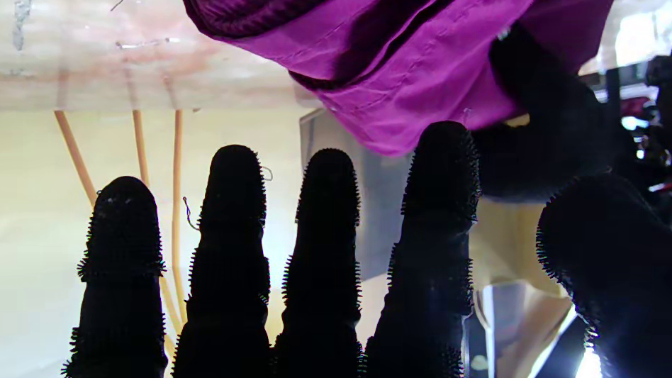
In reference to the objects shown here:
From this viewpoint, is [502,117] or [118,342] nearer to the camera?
[118,342]

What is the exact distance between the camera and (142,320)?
0.278ft

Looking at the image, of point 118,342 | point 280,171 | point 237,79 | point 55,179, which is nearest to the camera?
point 118,342

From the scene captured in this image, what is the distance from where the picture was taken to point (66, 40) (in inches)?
9.33

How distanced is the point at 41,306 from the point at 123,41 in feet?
1.262

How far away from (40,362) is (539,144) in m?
0.566

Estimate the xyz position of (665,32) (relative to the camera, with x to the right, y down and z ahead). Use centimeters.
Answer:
(38.2, -18.3, 47.6)

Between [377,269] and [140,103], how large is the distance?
0.662 metres

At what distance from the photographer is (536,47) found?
0.217 metres

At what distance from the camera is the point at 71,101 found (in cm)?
38.9

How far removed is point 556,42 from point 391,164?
28.14 inches

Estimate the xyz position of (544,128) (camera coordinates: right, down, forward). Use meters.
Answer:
(0.111, -0.032, 0.216)

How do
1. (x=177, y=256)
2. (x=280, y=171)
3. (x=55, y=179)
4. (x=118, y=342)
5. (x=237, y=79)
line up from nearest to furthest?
(x=118, y=342) → (x=237, y=79) → (x=55, y=179) → (x=177, y=256) → (x=280, y=171)

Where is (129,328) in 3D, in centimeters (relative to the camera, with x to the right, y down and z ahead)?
(-4.6, 3.1, 8.2)

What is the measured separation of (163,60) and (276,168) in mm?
415

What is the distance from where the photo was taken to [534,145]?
0.219 m

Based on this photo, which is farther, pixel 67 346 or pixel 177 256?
pixel 177 256

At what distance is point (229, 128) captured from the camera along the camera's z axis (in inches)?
25.23

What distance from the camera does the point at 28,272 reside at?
446 millimetres

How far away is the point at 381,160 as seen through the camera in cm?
91.1

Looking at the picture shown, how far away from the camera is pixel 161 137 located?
1.857 feet

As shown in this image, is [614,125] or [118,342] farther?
[614,125]

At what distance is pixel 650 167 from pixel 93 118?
0.579 metres
